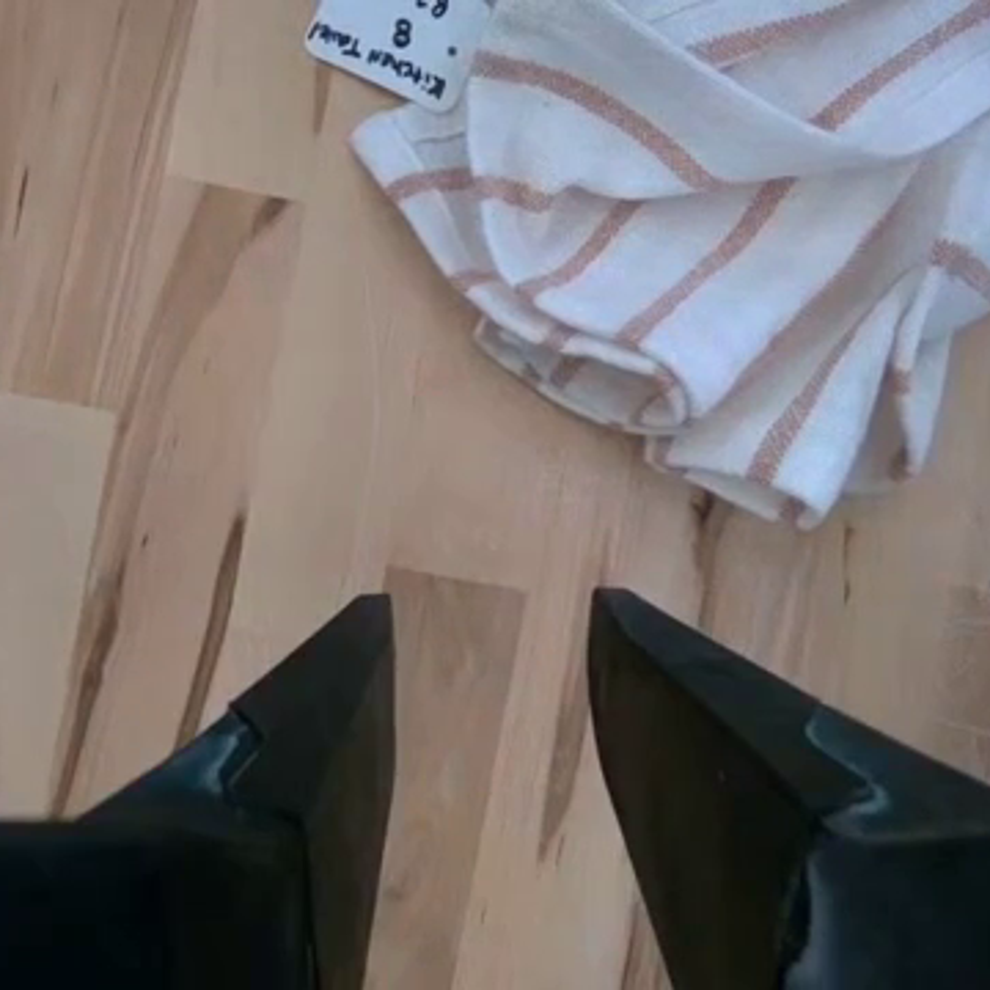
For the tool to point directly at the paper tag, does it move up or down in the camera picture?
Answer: Looks like up.
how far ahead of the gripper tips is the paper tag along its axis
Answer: 8 in or so.
